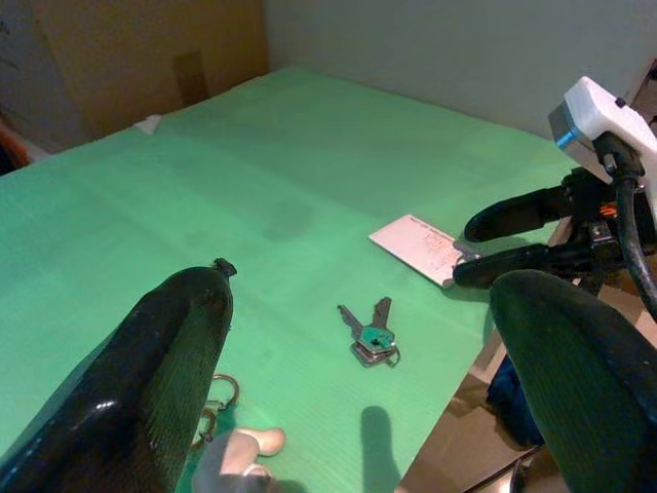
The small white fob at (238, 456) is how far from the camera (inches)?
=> 8.2
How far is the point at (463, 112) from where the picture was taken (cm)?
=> 55.5
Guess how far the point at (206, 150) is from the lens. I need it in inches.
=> 18.4
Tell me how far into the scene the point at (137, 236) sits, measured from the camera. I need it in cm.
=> 35.6
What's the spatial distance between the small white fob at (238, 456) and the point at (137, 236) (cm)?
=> 22.2
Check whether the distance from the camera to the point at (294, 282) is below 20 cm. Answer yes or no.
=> no
